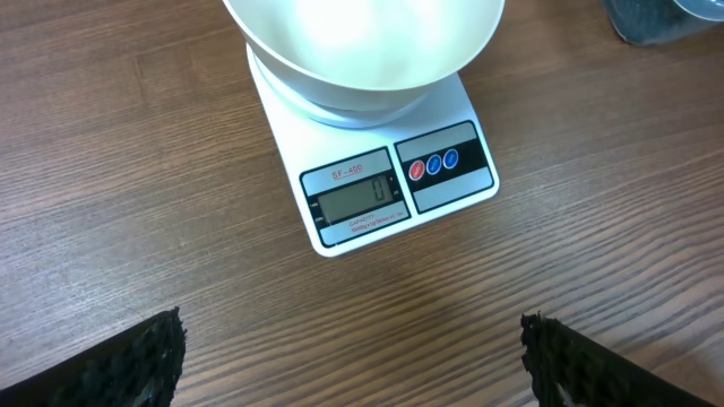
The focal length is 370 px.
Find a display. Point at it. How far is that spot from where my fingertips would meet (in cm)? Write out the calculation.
Where the fingertips would meet: pixel (359, 334), depth ≈ 9.5 cm
Display: pixel (355, 198), depth ≈ 26.0 cm
Forward = object depth − fingertip depth = 26.0 − 9.5 = 16.5 cm
Right of the fingertips ≈ -0.4 cm
Down from the fingertips ≈ -3.8 cm
Distance = √(forward² + right² + down²) = √(16.5² + (-0.4)² + (-3.8)²) = 16.9 cm
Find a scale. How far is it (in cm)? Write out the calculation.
Location: (390, 169)
Opposite edges: (281, 154), (463, 91)
Apparent size = √((463 − 281)² + (154 − 91)²) = 193 px
Actual size ≈ 14.9 cm
Distance = focal length × actual size / apparent size = 370 × 14.9 / 193 = 28.6 cm
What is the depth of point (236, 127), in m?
0.276
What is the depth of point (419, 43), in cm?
26.9
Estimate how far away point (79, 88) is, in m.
0.263
